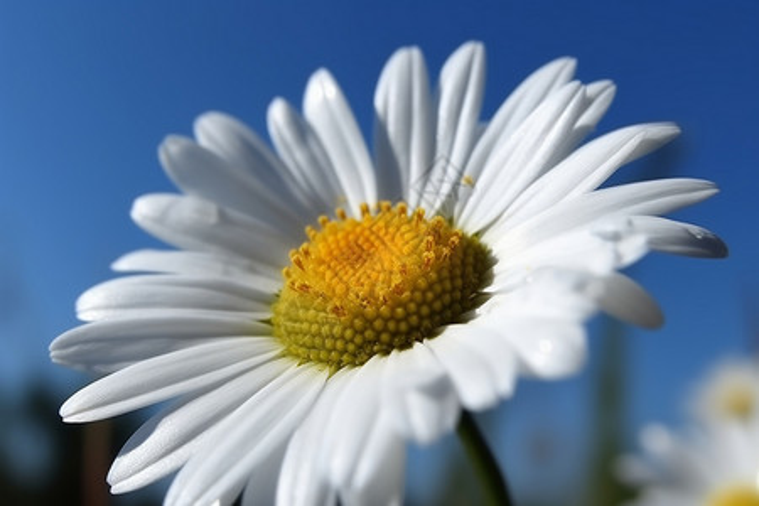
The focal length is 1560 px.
### distance from camera to the white petal at column 602, row 208? Reply in plain English.
The camera depth at the white petal at column 602, row 208 is 9.5cm.

### What's the end-to-end length of the flower disc floret at column 376, row 285? Reply in plain English.
In the real world, the longest dimension of the flower disc floret at column 376, row 285 is about 1.5cm.

### Any idea how far the white petal at column 602, row 208 is from the flower disc floret at column 376, row 285? Reply in plain English.
A straight line from the white petal at column 602, row 208 to the flower disc floret at column 376, row 285 would be 1.8cm long.

